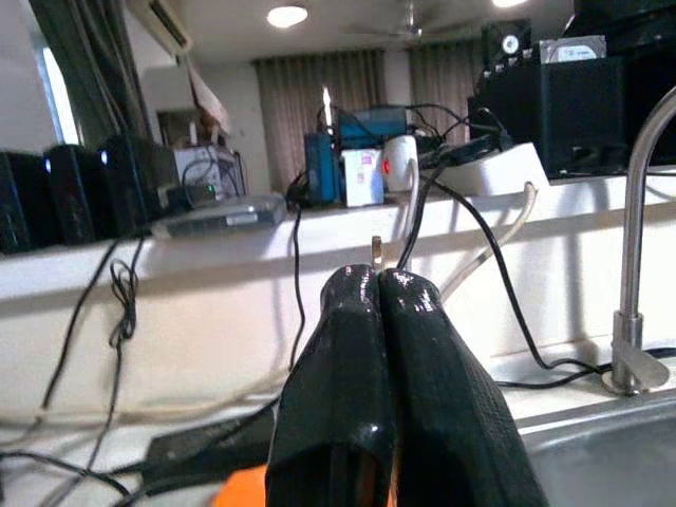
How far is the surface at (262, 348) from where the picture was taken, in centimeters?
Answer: The depth is 47.6 centimeters.
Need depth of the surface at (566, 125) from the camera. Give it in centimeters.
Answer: The depth is 55.7 centimeters.
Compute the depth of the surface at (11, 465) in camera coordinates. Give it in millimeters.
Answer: It's roughly 450 millimeters from the lens.
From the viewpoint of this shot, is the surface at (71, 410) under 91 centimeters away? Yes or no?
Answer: Yes.
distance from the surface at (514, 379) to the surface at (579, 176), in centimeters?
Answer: It's about 27.8 centimeters.
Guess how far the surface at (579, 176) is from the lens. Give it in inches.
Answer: 22.0 inches or so.
